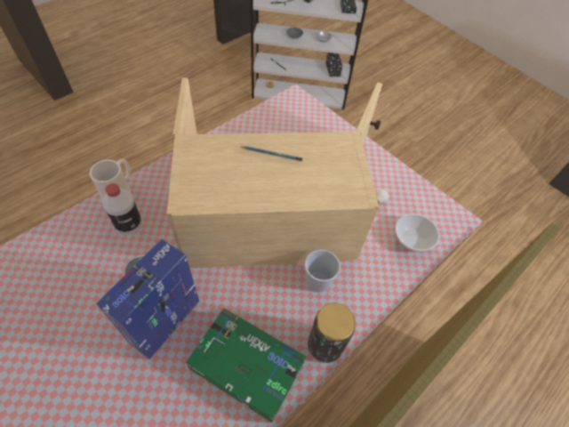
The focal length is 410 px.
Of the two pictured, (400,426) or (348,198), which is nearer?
(348,198)

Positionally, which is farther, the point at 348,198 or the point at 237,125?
the point at 237,125

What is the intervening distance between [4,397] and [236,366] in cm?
45.5

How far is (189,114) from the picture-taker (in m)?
1.06

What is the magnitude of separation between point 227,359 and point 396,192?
641mm

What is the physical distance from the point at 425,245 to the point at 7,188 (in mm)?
1995

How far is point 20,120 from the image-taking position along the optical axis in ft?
7.50

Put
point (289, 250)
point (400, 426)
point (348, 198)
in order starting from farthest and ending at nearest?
point (400, 426) → point (289, 250) → point (348, 198)

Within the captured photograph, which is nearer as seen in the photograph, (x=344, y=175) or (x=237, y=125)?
(x=344, y=175)

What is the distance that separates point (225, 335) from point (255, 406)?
147 millimetres

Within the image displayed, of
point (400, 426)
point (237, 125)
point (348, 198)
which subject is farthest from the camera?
point (400, 426)

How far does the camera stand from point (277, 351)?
32.27 inches

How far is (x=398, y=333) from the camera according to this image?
66.98 inches

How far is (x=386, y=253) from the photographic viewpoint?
102.3cm

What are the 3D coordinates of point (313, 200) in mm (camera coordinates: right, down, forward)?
(59, -26, 829)

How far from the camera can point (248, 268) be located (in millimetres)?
980

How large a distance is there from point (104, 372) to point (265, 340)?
0.33 m

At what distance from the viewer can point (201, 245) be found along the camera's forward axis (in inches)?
35.09

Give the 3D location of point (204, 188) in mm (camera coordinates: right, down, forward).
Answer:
(-162, -52, 832)

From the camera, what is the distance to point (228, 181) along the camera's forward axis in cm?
84.5

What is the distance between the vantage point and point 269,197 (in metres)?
0.83

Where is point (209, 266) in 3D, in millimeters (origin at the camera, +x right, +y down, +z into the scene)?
(-179, 126, 971)

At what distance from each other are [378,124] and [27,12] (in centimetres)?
191.1
